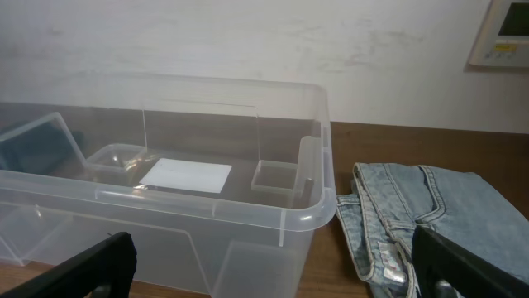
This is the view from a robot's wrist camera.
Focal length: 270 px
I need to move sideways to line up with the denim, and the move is 17.7 cm to the right.
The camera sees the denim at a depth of 33.2 cm.
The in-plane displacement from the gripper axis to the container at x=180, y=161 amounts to 13.8 cm to the left and 13.4 cm down.
